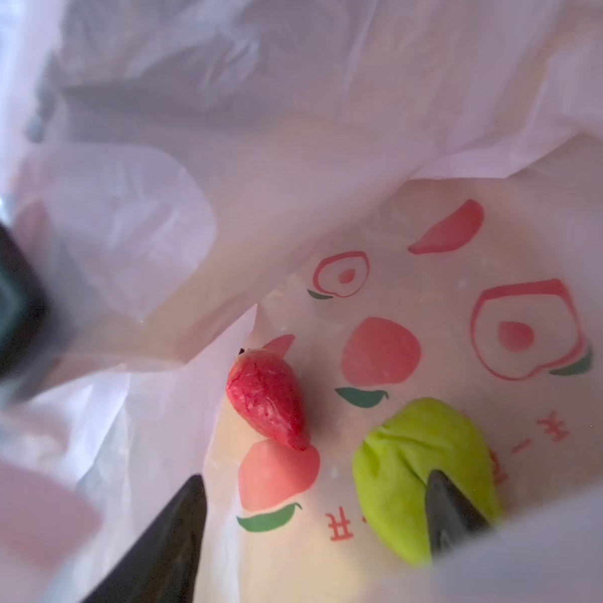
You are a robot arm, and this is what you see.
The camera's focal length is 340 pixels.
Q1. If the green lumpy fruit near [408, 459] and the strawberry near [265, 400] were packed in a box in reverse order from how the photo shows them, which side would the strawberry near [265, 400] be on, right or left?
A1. Right.

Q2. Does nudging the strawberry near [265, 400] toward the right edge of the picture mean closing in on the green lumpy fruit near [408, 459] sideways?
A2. Yes.

